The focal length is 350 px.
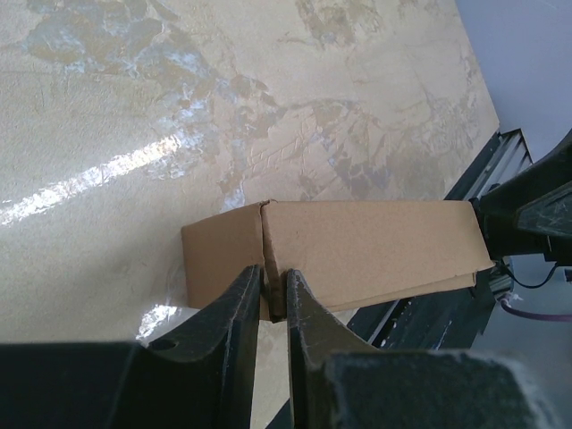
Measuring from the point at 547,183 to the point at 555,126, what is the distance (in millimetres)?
457

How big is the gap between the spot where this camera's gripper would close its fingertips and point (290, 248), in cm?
1.4

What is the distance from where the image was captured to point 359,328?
0.310 metres

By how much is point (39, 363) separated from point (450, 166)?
0.500 metres

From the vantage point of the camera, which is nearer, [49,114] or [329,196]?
[49,114]

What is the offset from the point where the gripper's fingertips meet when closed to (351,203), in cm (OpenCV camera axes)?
(4.0, -3.2, 3.6)

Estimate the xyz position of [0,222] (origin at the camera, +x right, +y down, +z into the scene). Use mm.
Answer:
(-138, 2, 163)

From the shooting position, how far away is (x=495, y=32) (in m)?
0.592

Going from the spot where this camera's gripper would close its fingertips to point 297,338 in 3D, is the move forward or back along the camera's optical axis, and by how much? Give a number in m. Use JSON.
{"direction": "back", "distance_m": 0.071}

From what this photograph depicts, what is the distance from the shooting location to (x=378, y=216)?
0.634ft

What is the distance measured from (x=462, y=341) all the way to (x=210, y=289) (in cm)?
33.4

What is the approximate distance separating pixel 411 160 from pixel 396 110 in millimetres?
60

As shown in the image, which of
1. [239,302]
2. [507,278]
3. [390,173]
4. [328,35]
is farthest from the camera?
[507,278]

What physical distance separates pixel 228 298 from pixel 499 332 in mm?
489

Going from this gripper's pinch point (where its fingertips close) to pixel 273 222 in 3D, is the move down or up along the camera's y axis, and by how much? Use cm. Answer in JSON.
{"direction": "up", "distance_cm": 2.2}

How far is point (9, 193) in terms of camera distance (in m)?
0.167

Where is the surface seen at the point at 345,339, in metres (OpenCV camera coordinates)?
(0.012, 0.027, 0.077)

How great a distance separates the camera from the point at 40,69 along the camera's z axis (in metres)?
0.183

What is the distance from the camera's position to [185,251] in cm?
21.5

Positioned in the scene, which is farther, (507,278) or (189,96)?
(507,278)

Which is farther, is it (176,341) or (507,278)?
(507,278)

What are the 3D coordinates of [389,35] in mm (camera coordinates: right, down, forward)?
(118, -220, 417)

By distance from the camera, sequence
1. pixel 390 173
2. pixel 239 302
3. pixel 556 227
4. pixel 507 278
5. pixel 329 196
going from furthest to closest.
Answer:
pixel 507 278 → pixel 390 173 → pixel 329 196 → pixel 556 227 → pixel 239 302

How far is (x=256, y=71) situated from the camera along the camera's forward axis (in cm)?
27.6

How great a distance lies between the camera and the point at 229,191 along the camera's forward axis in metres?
0.244

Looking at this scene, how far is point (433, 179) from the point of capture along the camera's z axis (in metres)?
0.429

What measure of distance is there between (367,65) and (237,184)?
0.226 m
